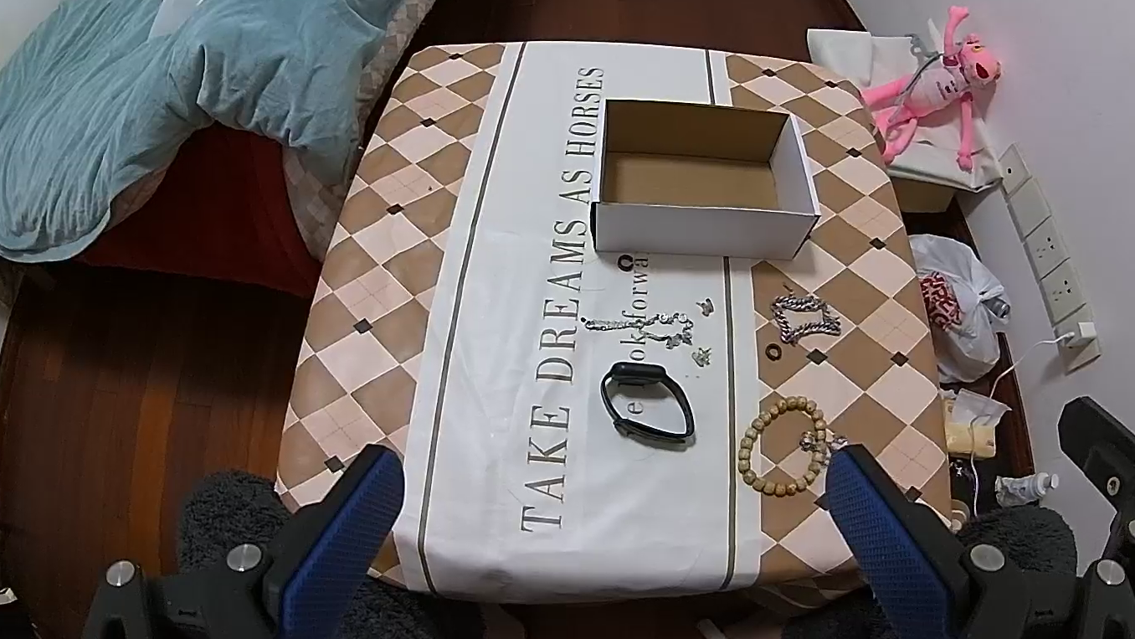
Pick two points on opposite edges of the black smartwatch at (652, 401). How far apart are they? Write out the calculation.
Real size ≈ 6.9 cm
Edges: (601, 392), (691, 409)
Size in pixels = √((691 − 601)² + (409 − 392)²) = 92 px
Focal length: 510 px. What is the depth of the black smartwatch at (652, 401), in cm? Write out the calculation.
Distance from the camera = focal length × real size ÷ size in pixels = 510 × 6.9 ÷ 92 = 38.2 cm
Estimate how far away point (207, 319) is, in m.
0.85
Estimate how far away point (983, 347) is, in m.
0.74
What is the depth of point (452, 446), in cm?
36.1
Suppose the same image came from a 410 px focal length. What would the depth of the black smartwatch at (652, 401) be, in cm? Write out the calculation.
Distance from the camera = focal length × real size ÷ size in pixels = 410 × 6.9 ÷ 92 = 30.8 cm
